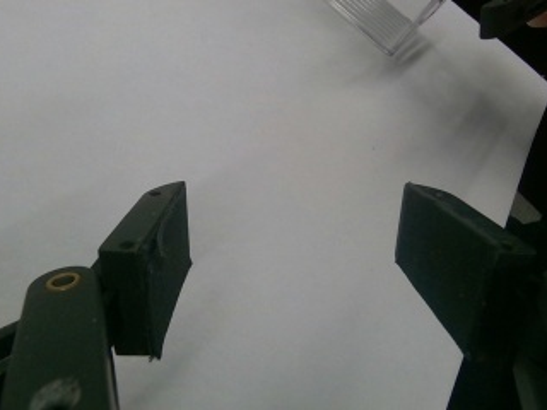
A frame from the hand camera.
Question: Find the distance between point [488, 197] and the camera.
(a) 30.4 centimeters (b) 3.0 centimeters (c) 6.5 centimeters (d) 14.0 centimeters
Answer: a

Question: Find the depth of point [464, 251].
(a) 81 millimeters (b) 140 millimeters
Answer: a

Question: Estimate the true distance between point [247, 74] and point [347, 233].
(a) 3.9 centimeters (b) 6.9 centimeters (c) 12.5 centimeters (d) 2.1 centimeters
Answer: c

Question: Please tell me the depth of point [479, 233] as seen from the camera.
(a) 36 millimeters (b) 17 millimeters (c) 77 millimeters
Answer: c

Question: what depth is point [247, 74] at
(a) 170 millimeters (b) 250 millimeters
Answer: b

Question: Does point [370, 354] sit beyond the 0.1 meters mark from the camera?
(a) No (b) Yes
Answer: b

